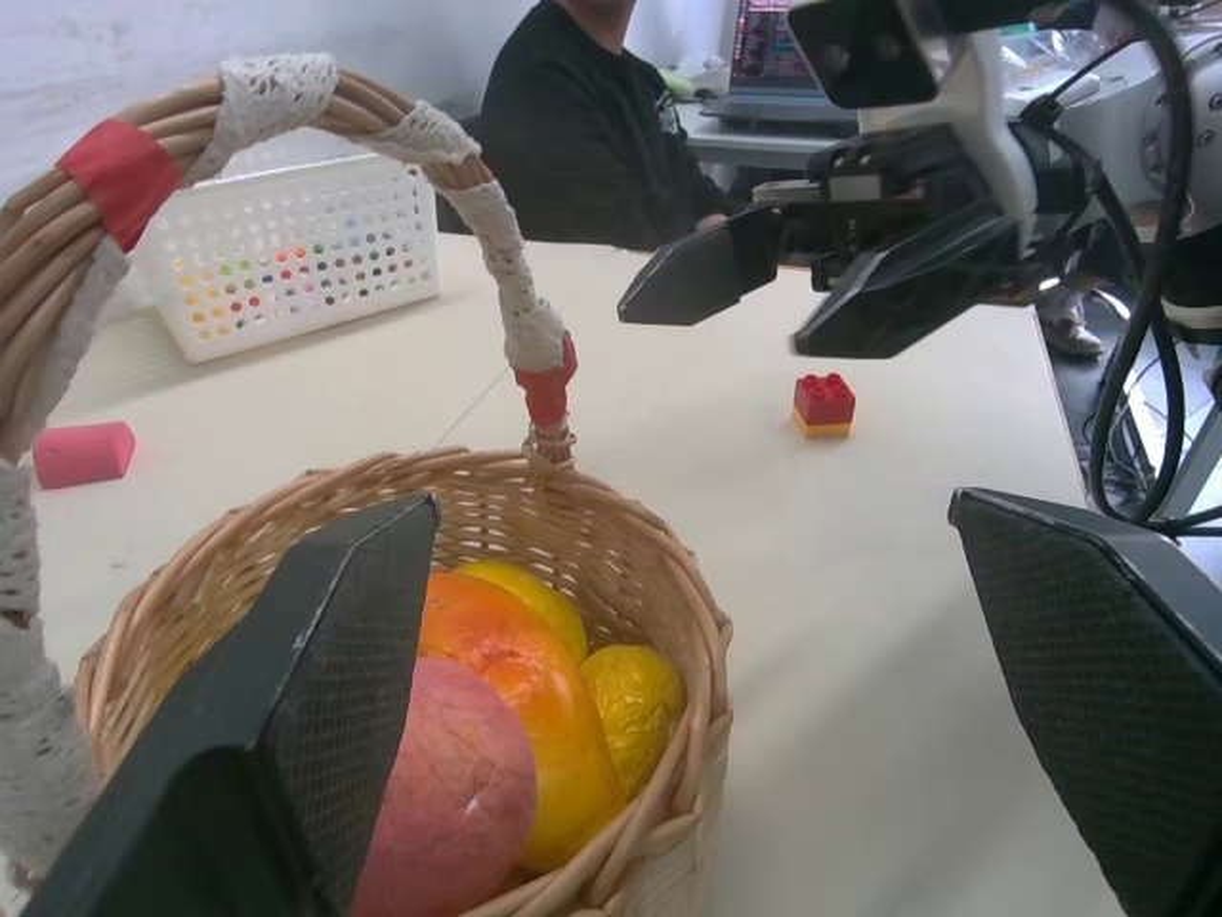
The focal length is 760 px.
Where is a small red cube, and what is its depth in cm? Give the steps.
Pixel: (823, 402)
Opposite edges: (823, 375), (823, 438)
Size in the image = 438 - 375 = 63 px
Actual size ≈ 4.2 cm
Depth = focal length · actual size / size in the image = 760 · 4.2 / 63 = 50.7 cm
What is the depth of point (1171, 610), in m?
0.065
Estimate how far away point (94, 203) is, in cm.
11.8
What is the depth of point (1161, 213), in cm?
23.7
